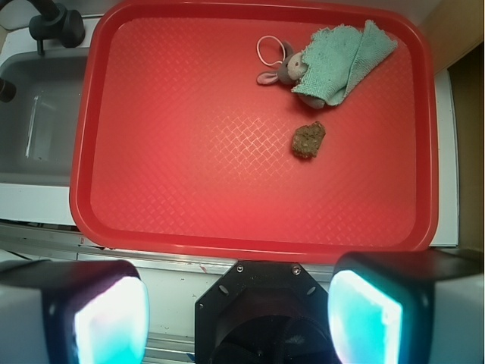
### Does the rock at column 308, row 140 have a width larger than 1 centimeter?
yep

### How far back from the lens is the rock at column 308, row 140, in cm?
26.3 centimeters

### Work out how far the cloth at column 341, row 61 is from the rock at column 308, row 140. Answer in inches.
3.7 inches

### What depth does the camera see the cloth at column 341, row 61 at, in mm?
260 millimeters

